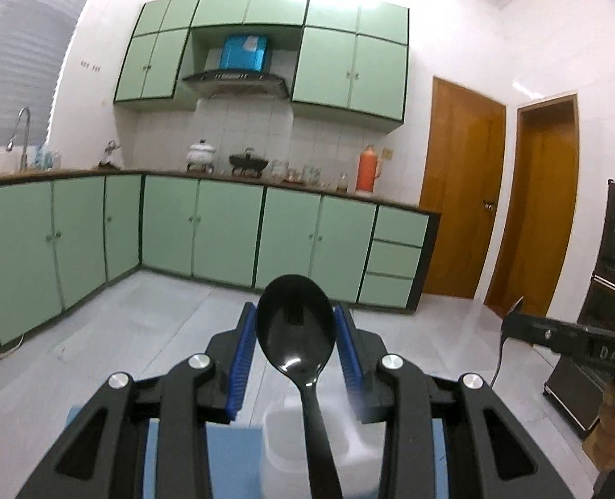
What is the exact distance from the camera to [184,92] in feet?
5.83

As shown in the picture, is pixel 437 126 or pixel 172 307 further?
pixel 437 126

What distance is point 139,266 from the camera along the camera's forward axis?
1896 mm

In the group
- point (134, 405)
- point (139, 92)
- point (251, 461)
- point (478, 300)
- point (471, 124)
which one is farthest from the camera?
point (478, 300)

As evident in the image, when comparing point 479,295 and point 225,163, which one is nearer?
point 225,163

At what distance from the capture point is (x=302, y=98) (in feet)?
5.44

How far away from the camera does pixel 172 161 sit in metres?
2.22

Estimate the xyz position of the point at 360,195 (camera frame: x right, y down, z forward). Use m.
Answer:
(0.349, -0.351, 1.747)

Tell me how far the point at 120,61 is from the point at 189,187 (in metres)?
1.43

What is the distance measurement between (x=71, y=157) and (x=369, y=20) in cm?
243.1

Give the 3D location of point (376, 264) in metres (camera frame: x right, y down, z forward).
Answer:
(0.465, 0.100, 1.823)

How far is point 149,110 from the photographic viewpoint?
6.605 feet

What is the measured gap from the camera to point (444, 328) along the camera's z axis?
70.17 inches

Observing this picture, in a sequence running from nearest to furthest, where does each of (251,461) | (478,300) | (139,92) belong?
(251,461)
(139,92)
(478,300)

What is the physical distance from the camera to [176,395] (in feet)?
0.20

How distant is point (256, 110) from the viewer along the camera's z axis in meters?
2.10

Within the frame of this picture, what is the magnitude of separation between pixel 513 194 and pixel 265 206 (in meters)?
2.30

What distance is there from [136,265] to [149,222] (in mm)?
358

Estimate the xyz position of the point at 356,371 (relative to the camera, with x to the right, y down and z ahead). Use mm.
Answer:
(16, 39, 82)

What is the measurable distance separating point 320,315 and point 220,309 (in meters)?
1.61

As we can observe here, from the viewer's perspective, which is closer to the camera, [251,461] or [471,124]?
[251,461]

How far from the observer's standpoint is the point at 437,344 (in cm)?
155.8

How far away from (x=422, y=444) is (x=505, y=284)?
2987 mm
